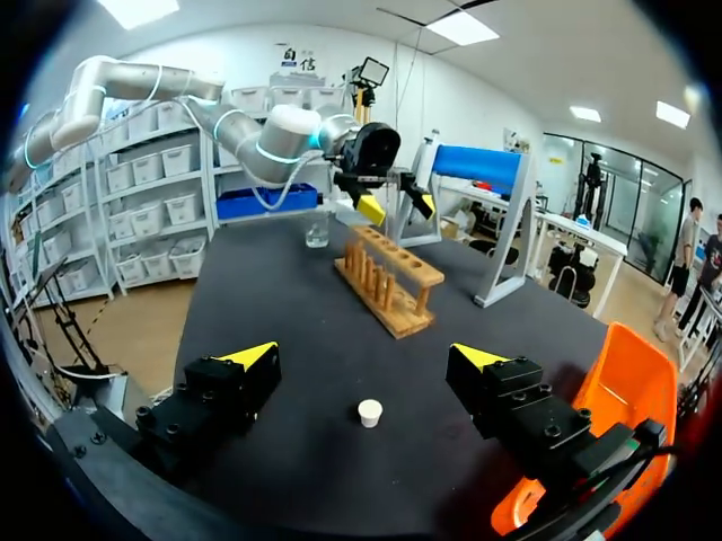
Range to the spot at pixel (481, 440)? 16.1cm.
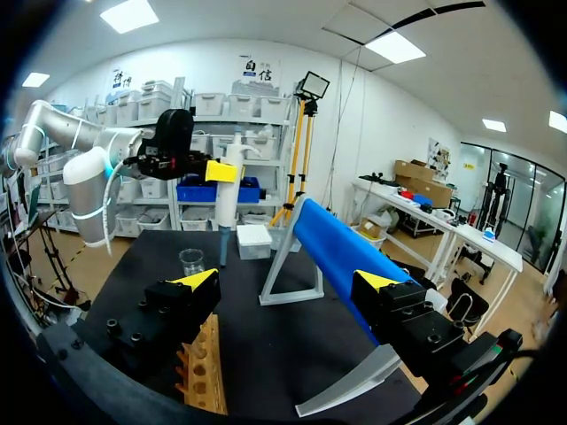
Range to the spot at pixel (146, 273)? 41.3cm.
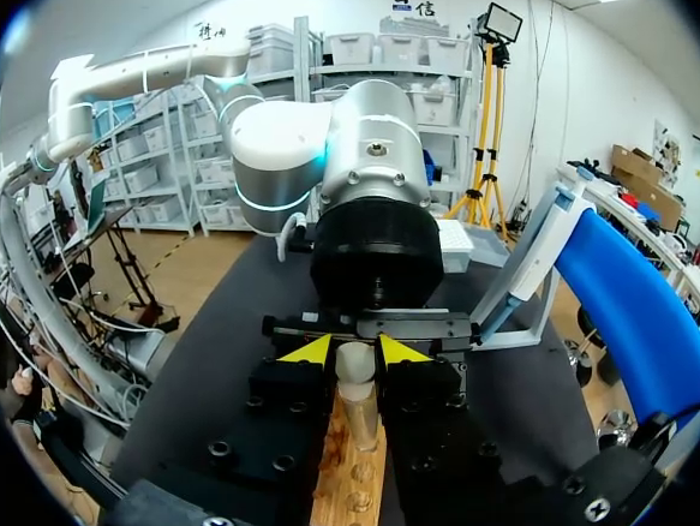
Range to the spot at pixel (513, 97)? 153.9cm.
